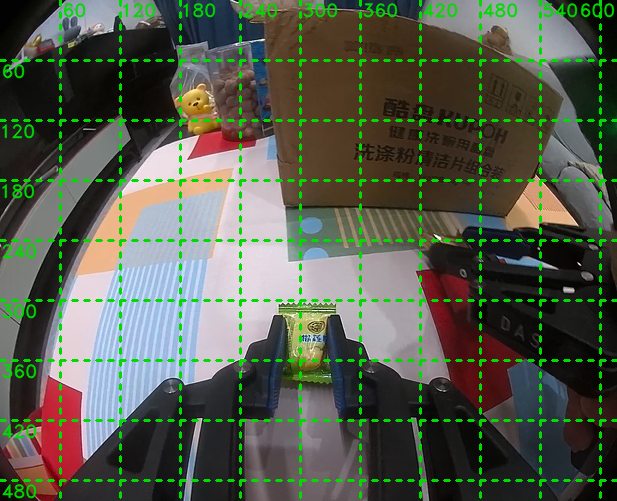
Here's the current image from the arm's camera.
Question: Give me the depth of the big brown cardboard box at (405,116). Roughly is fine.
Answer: Roughly 5 inches from the viewpoint.

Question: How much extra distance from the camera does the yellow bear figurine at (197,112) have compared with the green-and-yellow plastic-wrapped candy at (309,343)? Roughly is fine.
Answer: Around 7 inches deeper.

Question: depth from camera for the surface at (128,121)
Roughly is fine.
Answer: Roughly 40 inches.

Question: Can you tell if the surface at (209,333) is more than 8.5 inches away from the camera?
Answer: no

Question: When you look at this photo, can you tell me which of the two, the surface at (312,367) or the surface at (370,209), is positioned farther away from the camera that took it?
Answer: It would be the surface at (370,209).

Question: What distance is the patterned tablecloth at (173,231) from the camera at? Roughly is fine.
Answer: It's about 7 inches away.

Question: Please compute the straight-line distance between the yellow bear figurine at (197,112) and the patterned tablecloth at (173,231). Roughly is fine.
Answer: I'd say 10 inches.

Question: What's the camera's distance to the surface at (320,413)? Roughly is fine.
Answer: Looks like 4 inches.

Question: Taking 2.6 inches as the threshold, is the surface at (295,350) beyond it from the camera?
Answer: yes

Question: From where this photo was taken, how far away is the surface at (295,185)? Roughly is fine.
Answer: Approximately 7 inches.

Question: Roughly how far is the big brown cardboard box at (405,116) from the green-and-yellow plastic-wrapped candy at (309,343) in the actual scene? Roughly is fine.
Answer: That's roughly 6 inches.

